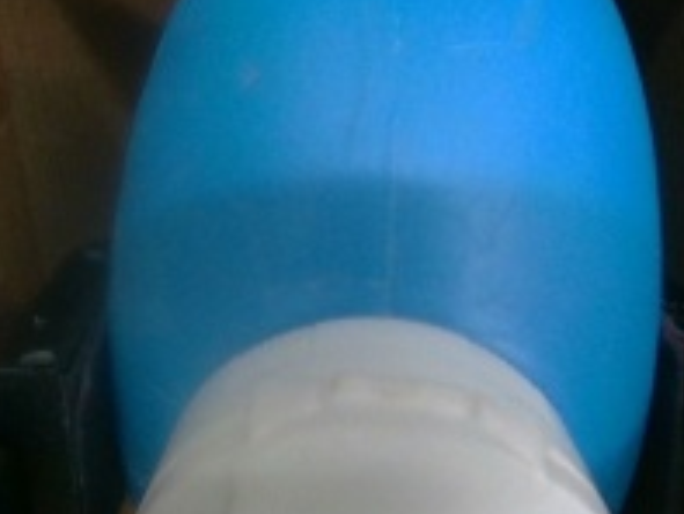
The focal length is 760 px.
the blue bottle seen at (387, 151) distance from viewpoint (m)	0.071
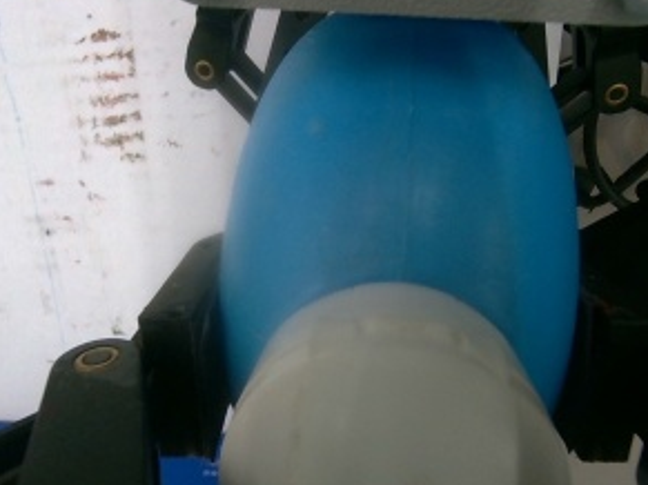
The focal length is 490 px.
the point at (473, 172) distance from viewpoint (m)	0.071
